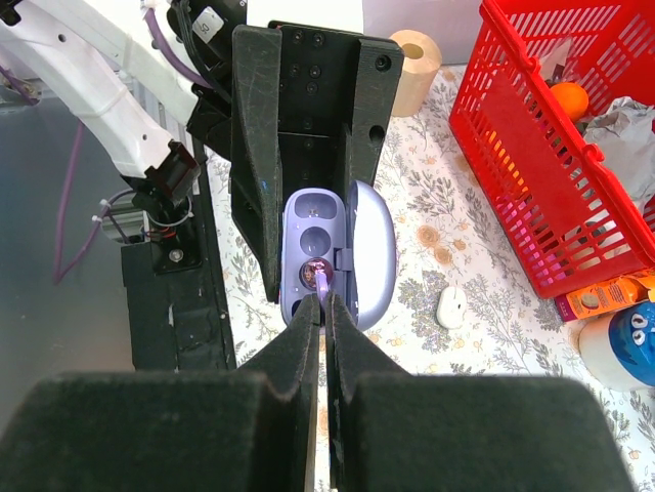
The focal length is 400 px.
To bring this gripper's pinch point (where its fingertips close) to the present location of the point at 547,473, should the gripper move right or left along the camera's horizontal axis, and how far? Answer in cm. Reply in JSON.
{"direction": "right", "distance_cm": 1.8}

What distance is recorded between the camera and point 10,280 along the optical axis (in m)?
0.55

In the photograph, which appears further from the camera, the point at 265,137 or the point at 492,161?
the point at 492,161

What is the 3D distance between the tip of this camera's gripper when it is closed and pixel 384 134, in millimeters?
95

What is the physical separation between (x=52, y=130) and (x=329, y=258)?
2.318 ft

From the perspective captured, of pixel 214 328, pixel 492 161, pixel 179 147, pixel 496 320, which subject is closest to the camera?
pixel 179 147

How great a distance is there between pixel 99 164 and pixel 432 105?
2.026 ft

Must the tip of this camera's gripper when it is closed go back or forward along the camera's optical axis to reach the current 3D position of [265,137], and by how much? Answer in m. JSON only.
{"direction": "forward", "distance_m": 0.036}

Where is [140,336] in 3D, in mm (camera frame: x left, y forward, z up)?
(255, 544, -117)

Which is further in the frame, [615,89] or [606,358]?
[615,89]

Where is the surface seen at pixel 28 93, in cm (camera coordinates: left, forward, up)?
(51.6, 68.4, 26.9)

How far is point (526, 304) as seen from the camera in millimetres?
639

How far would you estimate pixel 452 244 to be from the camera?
669 mm

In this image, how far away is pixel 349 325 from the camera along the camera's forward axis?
10.9cm

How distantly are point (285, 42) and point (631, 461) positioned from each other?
700 mm

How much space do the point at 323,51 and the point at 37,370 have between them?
1.801 feet

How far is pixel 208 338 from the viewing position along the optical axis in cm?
55.7

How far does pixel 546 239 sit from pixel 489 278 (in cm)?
10.3

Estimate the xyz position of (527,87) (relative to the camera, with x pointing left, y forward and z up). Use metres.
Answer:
(-0.270, 0.538, 0.220)

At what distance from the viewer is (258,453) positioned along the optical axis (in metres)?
0.04

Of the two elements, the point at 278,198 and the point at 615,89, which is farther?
the point at 615,89

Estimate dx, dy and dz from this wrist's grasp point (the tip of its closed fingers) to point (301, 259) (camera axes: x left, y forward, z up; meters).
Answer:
(0.010, 0.022, 0.015)

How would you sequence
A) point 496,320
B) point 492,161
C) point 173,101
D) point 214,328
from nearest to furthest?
point 173,101 → point 214,328 → point 496,320 → point 492,161

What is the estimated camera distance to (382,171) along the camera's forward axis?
713 millimetres

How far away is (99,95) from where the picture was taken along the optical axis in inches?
16.15

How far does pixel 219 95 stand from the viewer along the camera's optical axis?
1.022 feet

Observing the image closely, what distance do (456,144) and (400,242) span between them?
252mm
